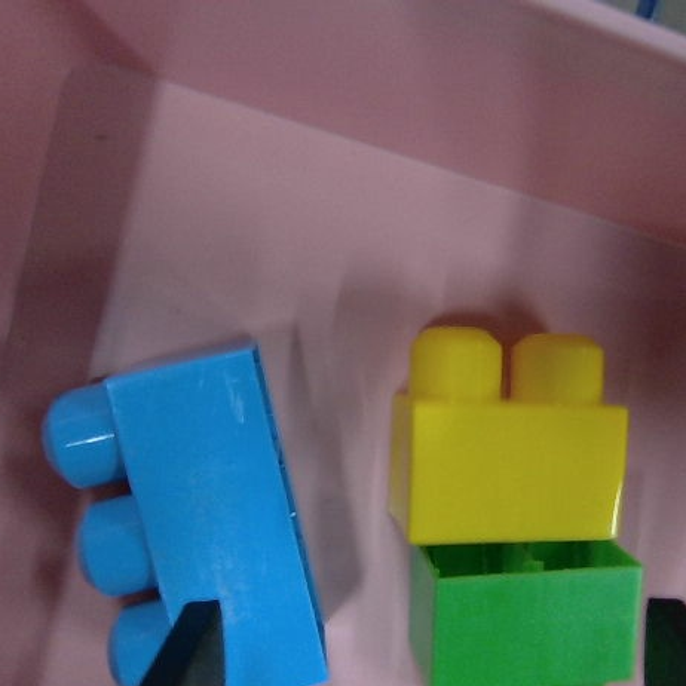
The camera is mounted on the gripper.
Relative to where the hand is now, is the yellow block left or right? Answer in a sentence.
Pretty sure it's right.
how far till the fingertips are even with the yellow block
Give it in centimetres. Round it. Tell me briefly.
4 cm along the approach axis.
